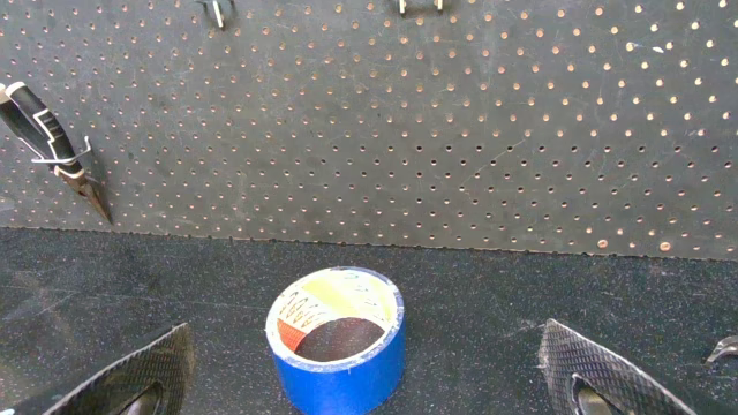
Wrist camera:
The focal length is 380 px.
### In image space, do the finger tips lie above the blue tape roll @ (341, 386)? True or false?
true

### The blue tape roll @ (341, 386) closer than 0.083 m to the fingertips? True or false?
false

